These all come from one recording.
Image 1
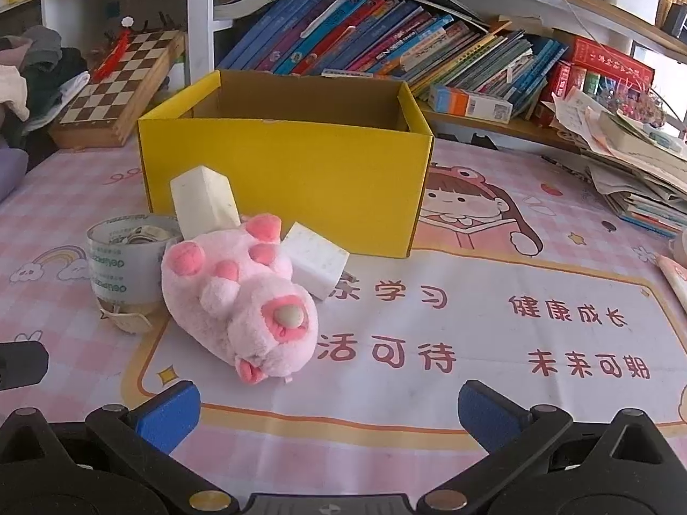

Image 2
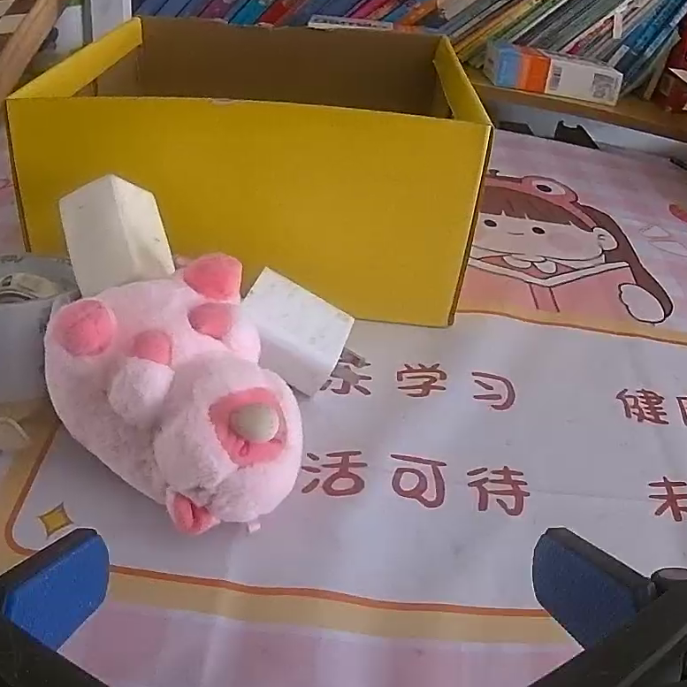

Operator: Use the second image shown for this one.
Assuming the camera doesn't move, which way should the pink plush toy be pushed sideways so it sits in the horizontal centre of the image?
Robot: right
